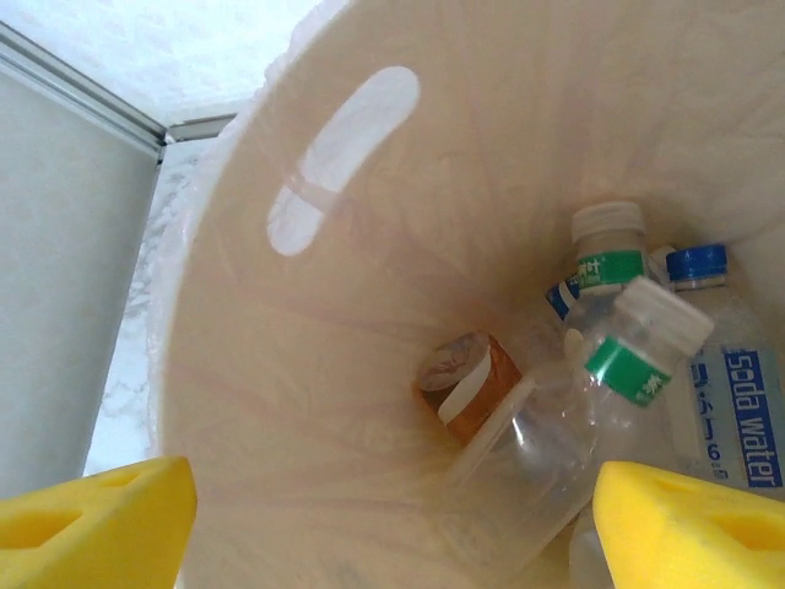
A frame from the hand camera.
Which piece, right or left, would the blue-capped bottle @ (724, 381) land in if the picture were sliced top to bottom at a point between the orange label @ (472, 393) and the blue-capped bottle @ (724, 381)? right
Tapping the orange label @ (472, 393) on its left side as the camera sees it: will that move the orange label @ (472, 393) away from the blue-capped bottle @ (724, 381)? no
